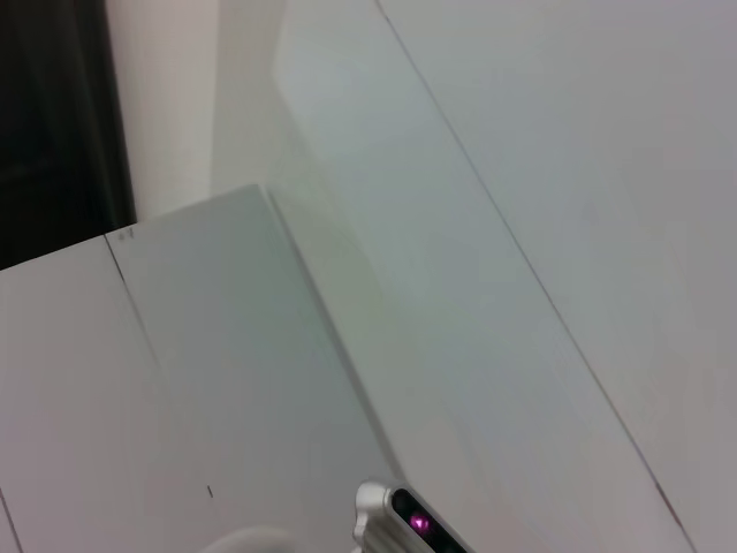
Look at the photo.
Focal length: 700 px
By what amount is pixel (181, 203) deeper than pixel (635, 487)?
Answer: Just about 1.62 metres.
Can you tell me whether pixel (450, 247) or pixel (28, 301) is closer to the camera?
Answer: Pixel (450, 247) is closer.
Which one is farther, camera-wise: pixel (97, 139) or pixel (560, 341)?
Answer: pixel (97, 139)
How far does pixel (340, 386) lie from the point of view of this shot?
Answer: Its depth is about 1.53 metres.
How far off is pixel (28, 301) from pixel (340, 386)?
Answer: About 0.69 metres, straight-line.
